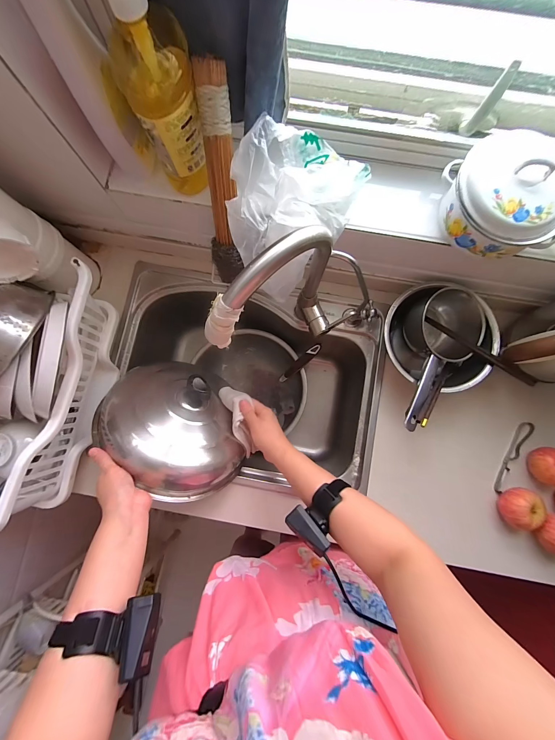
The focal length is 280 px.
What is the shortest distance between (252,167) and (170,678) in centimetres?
70.2

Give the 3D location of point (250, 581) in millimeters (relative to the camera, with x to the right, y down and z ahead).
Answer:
(-44, 349, 460)

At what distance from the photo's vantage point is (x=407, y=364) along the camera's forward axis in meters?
0.617

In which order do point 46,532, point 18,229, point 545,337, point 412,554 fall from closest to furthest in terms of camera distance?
point 412,554 < point 18,229 < point 545,337 < point 46,532

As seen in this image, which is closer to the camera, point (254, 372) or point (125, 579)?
point (125, 579)

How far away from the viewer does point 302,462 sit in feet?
1.527

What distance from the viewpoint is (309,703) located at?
0.222 metres

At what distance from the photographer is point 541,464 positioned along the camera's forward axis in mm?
541

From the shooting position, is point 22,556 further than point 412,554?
Yes

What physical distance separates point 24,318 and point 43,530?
73.7cm

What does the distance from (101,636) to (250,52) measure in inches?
26.92

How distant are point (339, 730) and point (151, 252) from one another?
783 mm

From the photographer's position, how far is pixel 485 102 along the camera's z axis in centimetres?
38.6

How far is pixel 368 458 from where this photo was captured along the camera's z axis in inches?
22.62

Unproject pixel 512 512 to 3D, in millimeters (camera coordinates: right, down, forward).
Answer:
(446, 271, 528)

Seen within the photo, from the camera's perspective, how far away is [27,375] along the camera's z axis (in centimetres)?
42.2

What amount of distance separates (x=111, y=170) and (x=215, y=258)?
222mm

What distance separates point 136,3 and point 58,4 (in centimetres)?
8.8

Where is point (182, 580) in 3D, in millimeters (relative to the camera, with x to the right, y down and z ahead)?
(-416, 917, 1215)

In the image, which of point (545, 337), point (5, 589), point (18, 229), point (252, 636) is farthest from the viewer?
point (5, 589)

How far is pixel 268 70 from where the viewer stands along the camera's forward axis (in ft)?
1.115

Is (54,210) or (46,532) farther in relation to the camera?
(46,532)

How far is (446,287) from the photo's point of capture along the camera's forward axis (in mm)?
513
